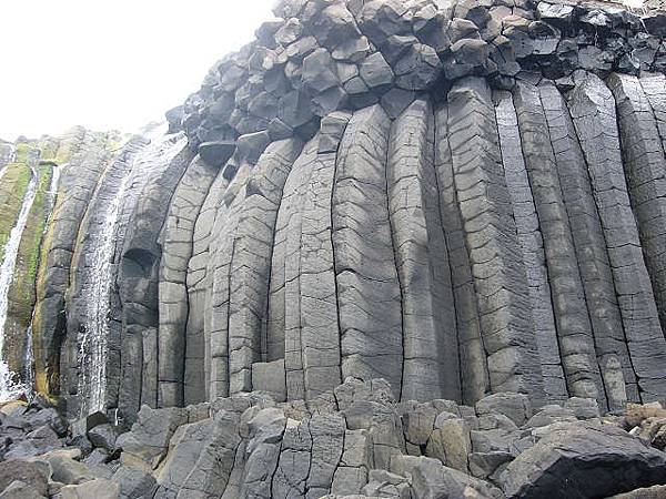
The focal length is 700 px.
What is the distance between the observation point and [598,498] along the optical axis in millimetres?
7312

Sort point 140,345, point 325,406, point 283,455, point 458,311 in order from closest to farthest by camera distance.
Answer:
point 283,455 < point 325,406 < point 458,311 < point 140,345

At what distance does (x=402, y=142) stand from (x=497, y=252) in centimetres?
392

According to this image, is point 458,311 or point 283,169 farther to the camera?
point 283,169

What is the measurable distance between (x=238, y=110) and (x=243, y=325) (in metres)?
8.12

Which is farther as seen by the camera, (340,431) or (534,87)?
(534,87)

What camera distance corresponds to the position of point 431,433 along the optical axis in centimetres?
1071

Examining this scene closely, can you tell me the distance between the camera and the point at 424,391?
12.9m

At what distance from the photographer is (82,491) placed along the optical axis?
9734mm

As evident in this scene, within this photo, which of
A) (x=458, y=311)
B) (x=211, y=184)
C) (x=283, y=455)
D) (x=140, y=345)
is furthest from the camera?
(x=211, y=184)

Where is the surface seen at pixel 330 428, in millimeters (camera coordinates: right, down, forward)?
(-40, 2561, 10062)

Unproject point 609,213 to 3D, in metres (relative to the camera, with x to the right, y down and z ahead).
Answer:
(6.08, -0.79, 15.48)

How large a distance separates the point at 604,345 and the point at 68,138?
21.6 meters

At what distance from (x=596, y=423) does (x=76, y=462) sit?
7919mm

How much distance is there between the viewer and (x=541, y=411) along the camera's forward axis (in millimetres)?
10898

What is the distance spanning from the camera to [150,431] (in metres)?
12.8

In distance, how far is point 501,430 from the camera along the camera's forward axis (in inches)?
405

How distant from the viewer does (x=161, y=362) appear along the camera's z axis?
1669 cm

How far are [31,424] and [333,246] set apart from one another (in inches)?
313

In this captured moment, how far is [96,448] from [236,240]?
5418 millimetres

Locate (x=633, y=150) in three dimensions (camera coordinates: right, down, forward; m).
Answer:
(6.99, -2.31, 16.41)

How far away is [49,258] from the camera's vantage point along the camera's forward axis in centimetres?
2036

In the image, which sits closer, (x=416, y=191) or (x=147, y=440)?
(x=147, y=440)
